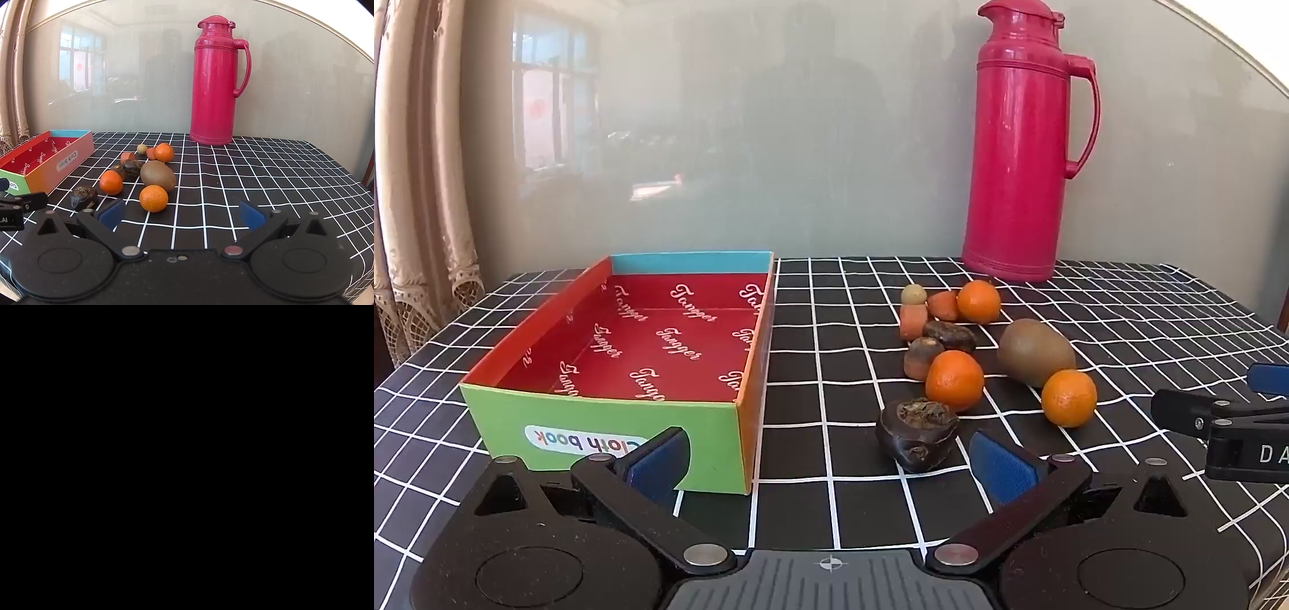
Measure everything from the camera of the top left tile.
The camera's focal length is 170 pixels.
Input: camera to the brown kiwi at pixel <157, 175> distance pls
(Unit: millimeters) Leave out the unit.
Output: 264
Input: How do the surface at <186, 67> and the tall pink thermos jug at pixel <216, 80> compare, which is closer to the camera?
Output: tall pink thermos jug at pixel <216, 80>
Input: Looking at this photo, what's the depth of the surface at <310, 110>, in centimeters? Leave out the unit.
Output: 55.1
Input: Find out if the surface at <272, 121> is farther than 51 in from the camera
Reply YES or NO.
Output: NO
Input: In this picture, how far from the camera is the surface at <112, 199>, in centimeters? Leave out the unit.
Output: 26.0
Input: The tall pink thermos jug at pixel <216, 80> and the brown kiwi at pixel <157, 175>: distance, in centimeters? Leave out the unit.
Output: 31.8
